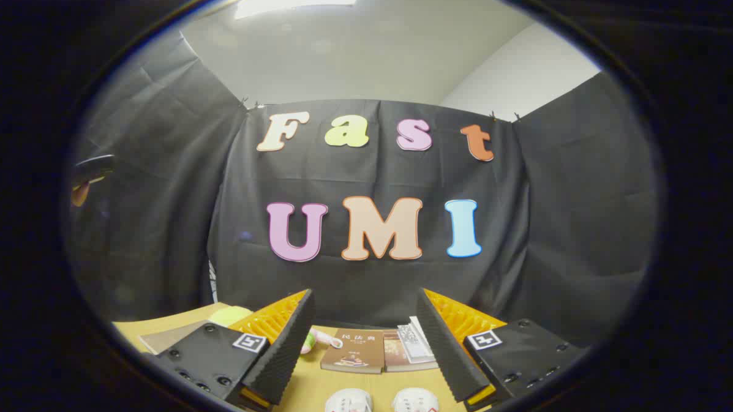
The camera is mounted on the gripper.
Input: What is the depth value of the books seen at (x=353, y=351), in inches? Tell me briefly.
Output: Approximately 17.5 inches.
Input: Please tell me the depth of the spot at pixel (x=360, y=356) as seen from the camera. (in inches) Tell me briefly.
Output: The depth is 16.3 inches.
Input: Tell me how far into the scene the spot at pixel (x=288, y=128) sits, measured from the camera. (in inches) Tell me briefly.
Output: I'd say 41.5 inches.
Input: What's the depth of the spot at pixel (x=443, y=98) in this frame, in inches? Tell me briefly.
Output: That's 86.1 inches.
Input: Say how far the books seen at (x=353, y=351) is from the spot at pixel (x=449, y=180). (in inches) Tell me briefly.
Output: 36.4 inches or so.
